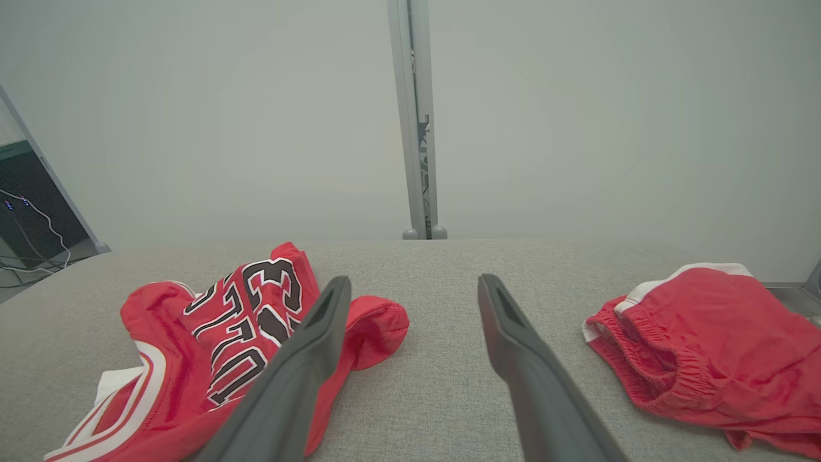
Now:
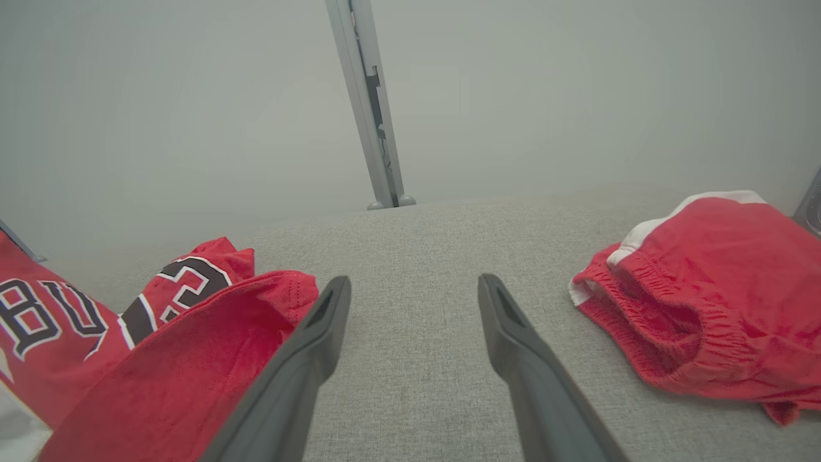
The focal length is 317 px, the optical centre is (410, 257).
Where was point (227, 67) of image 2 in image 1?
[300, 102]
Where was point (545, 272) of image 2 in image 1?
[564, 312]
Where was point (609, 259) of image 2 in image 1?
[616, 308]
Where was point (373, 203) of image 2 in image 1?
[409, 230]
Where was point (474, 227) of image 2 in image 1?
[505, 266]
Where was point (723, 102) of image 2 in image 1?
[740, 171]
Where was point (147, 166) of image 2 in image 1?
[215, 176]
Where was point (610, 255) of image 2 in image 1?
[618, 304]
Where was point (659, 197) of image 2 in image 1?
[668, 257]
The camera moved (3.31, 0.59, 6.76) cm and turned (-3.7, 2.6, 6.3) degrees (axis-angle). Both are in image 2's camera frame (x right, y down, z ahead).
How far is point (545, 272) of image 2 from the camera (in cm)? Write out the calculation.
Same point in image 1: (564, 312)
Lens distortion: small
With the camera's turn undone = (564, 312) rotated by (3.7, -2.6, -6.3) degrees = (549, 274)
Shift in x = 549 - 545 = 4 px, too small to triangulate
Estimated depth: about 26.3 cm
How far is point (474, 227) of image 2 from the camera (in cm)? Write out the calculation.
Same point in image 1: (505, 266)
Lens distortion: small
With the camera's turn undone = (505, 266) rotated by (3.7, -2.6, -6.3) degrees = (489, 236)
Shift in x = 489 - 474 = 15 px
Pixels from centre = 489 - 410 = 79 px
Depth = (focal length * move right - pixels from centre * move ahead) / shift = (317 * 3.31 - 79 * 6.76) / 15 = (1049.27 - 534.04) / 15 = 515.23 / 15 = 34.3 cm
